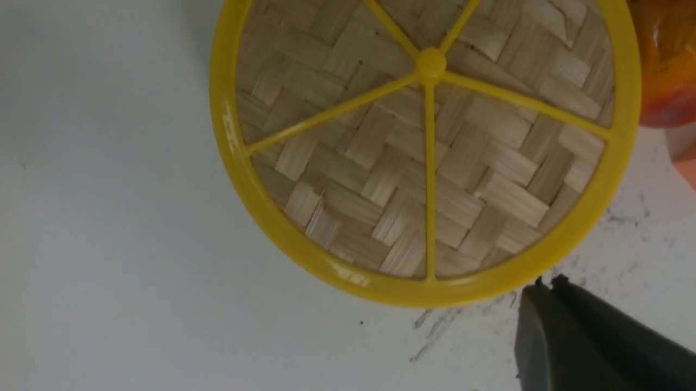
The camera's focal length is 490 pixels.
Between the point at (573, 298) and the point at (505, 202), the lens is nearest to the point at (573, 298).
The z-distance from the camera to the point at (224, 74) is 9.4 in.
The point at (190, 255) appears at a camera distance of 13.2 in.
